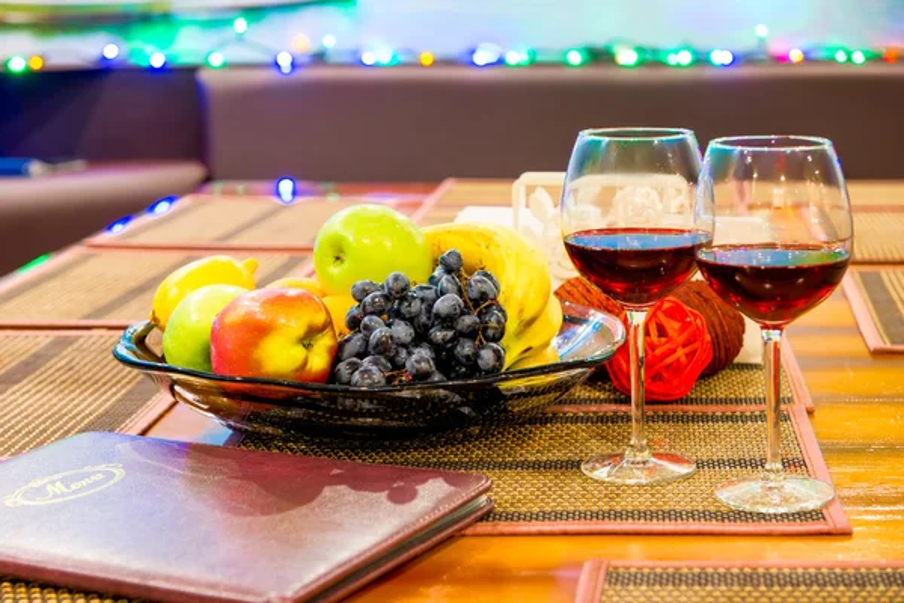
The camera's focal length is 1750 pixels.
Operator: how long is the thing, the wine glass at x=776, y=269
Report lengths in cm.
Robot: 21.1 cm
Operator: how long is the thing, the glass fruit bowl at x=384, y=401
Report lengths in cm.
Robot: 29.1 cm
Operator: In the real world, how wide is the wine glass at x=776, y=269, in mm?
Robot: 82 mm
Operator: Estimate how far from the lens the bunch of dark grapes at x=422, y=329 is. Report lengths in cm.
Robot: 103.8 cm
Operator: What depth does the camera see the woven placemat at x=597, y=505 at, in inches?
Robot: 39.2 in
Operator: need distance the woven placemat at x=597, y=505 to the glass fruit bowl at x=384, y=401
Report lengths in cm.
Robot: 13.9 cm
